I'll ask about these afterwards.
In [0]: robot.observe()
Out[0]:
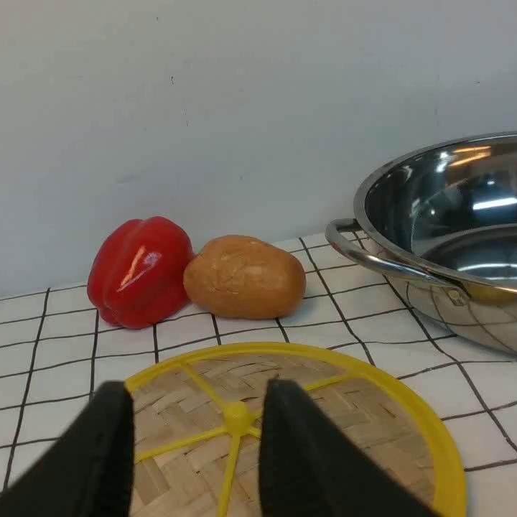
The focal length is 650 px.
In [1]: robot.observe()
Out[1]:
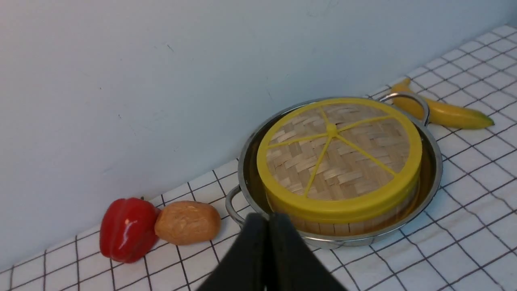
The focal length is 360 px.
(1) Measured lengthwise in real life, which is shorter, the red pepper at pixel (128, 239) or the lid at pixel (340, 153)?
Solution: The red pepper
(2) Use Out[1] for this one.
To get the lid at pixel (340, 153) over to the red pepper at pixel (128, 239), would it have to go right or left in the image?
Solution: Left
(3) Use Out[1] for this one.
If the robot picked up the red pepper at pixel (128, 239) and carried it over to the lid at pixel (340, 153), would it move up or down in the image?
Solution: Up
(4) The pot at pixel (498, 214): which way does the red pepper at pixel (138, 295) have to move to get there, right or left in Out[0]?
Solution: Right
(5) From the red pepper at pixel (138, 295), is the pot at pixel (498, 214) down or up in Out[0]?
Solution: Up
